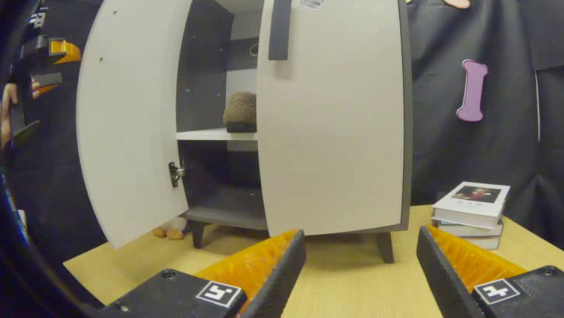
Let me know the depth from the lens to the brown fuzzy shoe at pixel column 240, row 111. Around 44.1 cm
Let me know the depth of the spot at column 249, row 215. Around 52.8 cm
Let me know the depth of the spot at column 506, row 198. Around 44.6 cm
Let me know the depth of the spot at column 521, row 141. Around 64.3 cm
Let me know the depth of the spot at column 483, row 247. Around 39.5 cm
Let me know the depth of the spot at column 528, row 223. Around 65.5 cm
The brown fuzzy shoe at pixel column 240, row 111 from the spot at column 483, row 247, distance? Around 65.0 cm
